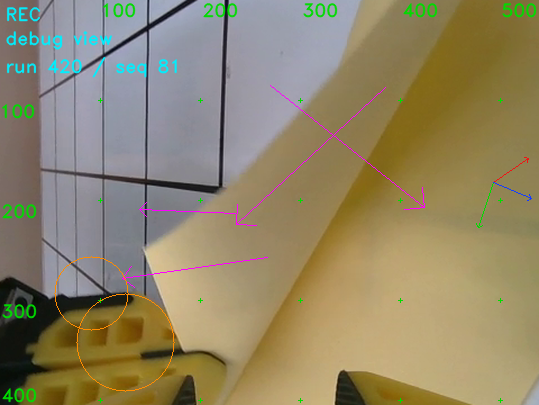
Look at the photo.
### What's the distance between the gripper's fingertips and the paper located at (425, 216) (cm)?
7.0 cm

